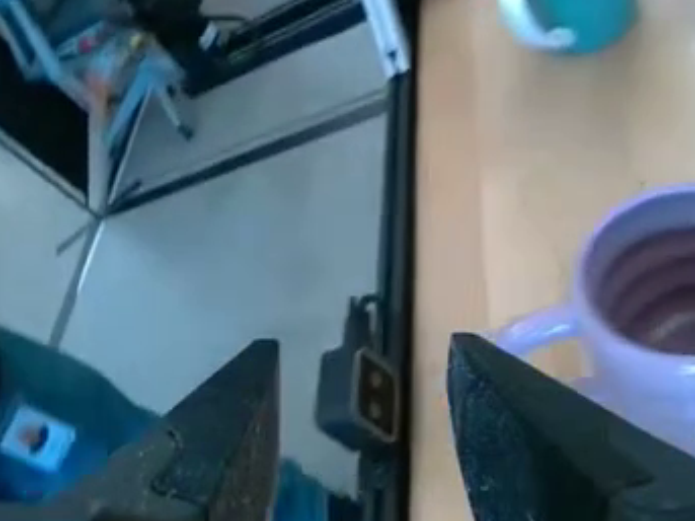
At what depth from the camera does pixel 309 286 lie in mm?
1651

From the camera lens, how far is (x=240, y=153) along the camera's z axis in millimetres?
2138

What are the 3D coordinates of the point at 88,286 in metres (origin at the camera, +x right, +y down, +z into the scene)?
(-0.899, 0.091, 2.202)

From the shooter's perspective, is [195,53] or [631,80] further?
[195,53]

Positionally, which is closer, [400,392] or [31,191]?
[400,392]

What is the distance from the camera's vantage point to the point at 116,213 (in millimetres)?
2376

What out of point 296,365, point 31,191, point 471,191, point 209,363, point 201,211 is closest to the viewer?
point 471,191

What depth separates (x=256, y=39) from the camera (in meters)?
0.707

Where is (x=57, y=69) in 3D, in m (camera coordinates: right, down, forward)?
(-1.008, -0.661, 2.191)

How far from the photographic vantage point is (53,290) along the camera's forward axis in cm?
231.0

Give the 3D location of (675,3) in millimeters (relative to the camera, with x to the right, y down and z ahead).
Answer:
(221, -174, 456)

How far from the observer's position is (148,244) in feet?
7.047

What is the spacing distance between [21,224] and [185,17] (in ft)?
7.412

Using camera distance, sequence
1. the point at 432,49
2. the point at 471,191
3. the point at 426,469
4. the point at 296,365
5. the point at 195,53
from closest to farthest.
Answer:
the point at 426,469 < the point at 471,191 < the point at 432,49 < the point at 195,53 < the point at 296,365

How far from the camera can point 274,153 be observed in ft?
6.713

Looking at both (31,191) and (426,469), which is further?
(31,191)

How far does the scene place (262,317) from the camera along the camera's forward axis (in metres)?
1.676

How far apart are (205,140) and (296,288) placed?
2.942 feet

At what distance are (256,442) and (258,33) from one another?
695 millimetres

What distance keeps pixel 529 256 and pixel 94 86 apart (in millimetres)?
2697

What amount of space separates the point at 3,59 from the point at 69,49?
254 millimetres

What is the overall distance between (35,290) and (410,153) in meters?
2.223

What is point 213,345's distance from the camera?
5.630 feet
